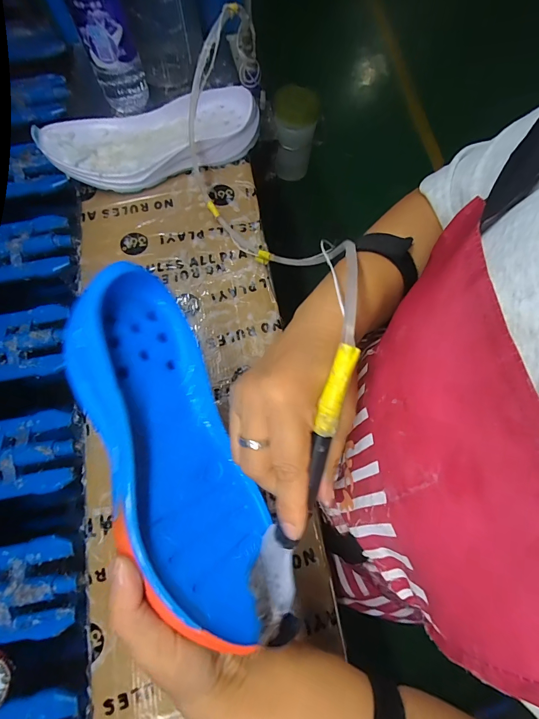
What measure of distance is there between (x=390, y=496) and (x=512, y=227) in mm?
150

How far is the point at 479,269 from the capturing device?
164mm

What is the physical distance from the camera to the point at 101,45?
414mm

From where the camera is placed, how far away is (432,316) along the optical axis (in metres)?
0.178

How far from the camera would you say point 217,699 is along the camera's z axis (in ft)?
0.641

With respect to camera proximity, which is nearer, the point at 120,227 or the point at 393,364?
the point at 393,364

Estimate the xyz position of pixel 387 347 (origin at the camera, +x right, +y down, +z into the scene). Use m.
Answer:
(0.070, -0.007, 0.203)

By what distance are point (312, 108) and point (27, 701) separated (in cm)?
94.5

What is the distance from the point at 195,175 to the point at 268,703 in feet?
1.760

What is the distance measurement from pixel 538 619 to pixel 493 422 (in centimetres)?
7.0

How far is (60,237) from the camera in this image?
1.559ft

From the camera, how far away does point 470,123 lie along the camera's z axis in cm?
128.3

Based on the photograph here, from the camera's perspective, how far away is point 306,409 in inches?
6.93

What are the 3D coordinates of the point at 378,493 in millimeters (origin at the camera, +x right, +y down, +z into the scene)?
(63, 77, 196)

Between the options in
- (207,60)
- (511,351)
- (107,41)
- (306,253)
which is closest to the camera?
(511,351)

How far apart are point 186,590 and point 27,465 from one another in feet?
1.031

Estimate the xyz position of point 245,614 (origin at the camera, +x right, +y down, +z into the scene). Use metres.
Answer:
(-0.015, 0.155, 0.206)

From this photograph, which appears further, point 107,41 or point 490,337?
point 107,41

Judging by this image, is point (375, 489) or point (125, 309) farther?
point (125, 309)

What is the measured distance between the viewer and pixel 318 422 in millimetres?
182

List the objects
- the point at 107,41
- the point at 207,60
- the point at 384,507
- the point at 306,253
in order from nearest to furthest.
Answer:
1. the point at 384,507
2. the point at 207,60
3. the point at 107,41
4. the point at 306,253

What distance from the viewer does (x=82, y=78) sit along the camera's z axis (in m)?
0.563

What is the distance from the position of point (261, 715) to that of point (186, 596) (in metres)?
0.081
